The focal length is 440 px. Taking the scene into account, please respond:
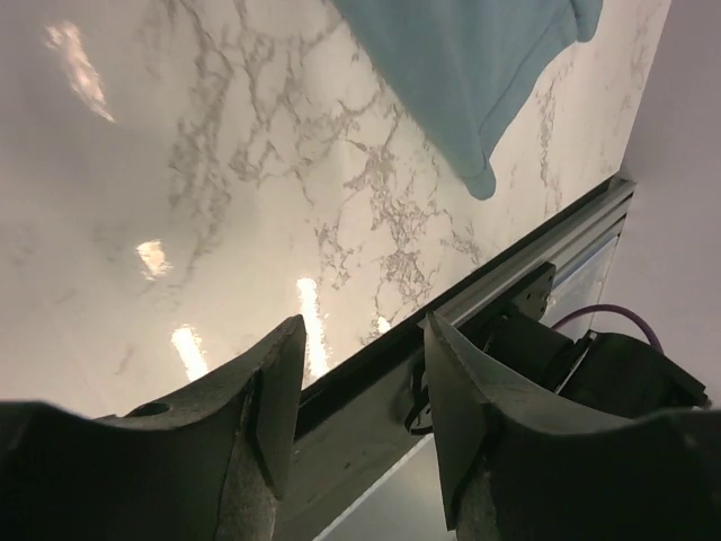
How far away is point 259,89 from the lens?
16.1cm

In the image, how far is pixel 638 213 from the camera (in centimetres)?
56.0

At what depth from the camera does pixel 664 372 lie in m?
0.297

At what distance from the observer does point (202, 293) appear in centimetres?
18.0

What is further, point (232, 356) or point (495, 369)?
point (232, 356)

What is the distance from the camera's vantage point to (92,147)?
132 millimetres

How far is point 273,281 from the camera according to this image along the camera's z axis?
0.668 feet

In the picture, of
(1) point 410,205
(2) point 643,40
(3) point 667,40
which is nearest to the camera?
(1) point 410,205

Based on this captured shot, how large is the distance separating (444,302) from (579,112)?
7.50 inches

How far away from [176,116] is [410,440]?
0.320 meters

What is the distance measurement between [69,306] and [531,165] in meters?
0.306

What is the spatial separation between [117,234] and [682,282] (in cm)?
63.4

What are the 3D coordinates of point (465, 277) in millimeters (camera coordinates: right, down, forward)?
(78, 4, 347)

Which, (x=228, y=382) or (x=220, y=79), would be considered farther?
(x=220, y=79)

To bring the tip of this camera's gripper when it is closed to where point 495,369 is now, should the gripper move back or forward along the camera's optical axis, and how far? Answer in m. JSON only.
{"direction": "back", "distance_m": 0.051}

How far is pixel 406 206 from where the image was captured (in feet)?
0.817

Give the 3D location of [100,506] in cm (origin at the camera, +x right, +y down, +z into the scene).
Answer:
(-2.6, 2.3, 4.3)

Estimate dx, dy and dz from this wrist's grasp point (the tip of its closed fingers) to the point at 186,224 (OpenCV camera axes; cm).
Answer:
(-6.5, -3.6, 1.4)

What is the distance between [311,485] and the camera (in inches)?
11.64

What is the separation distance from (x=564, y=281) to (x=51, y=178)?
1.595 ft

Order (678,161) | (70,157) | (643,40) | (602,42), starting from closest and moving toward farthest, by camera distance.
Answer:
(70,157) → (602,42) → (643,40) → (678,161)

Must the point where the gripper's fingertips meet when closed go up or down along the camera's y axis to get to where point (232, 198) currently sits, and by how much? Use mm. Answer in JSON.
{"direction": "up", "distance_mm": 47}

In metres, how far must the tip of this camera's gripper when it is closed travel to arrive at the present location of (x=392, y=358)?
0.168

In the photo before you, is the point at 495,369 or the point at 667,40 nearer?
the point at 495,369

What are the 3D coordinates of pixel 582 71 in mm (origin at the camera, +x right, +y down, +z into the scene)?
(163, -151, 329)

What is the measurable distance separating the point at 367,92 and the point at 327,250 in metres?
0.076

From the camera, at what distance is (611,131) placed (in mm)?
419
